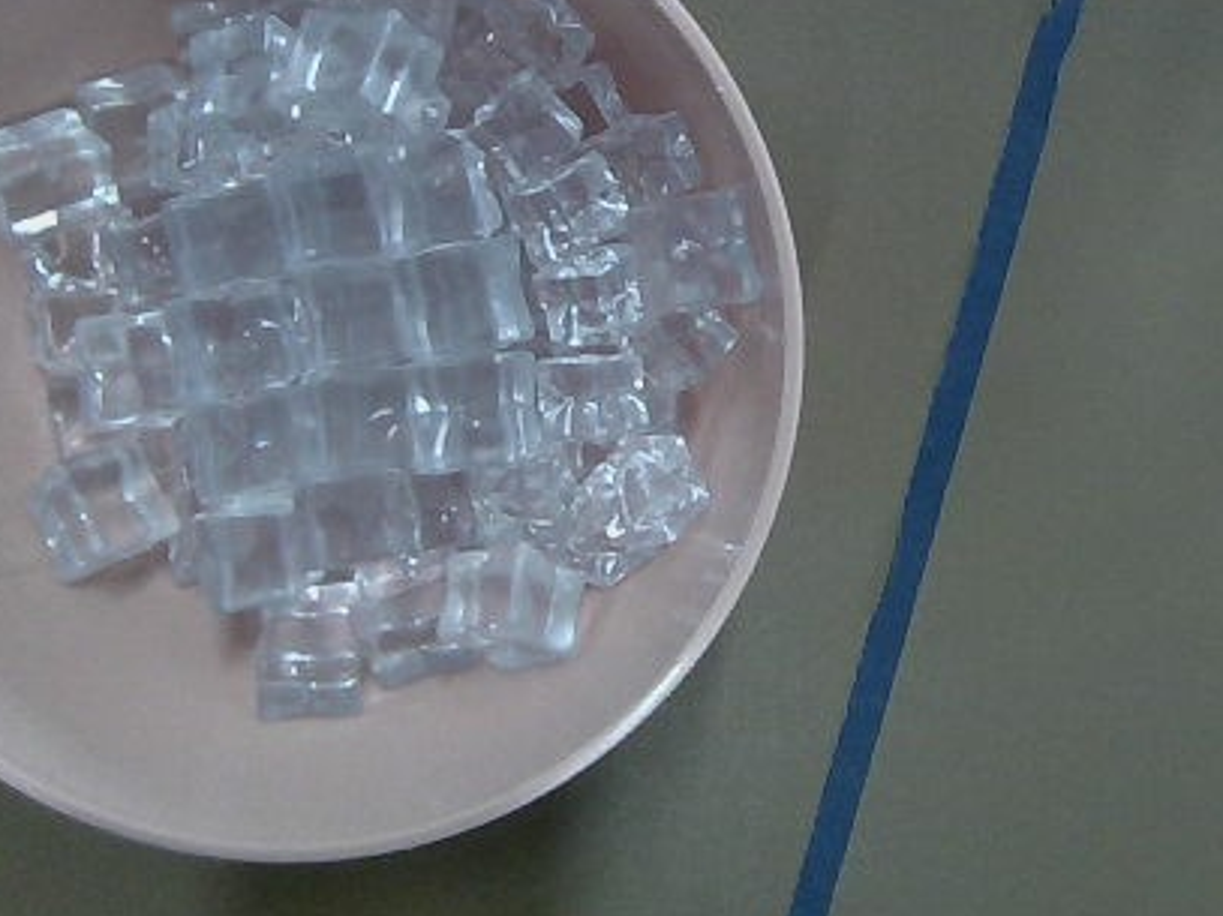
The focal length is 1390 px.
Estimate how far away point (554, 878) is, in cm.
36.6
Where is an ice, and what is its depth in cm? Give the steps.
Location: (106, 512)
Opposite edges: (73, 455), (125, 560)
Apparent size = √((125 - 73)² + (560 - 455)²) = 117 px
Physical size ≈ 2.7 cm
Distance from the camera = focal length · physical size / apparent size = 1390 · 2.7 / 117 = 32.1 cm
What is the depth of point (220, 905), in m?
0.367
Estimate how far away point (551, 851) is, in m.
0.366
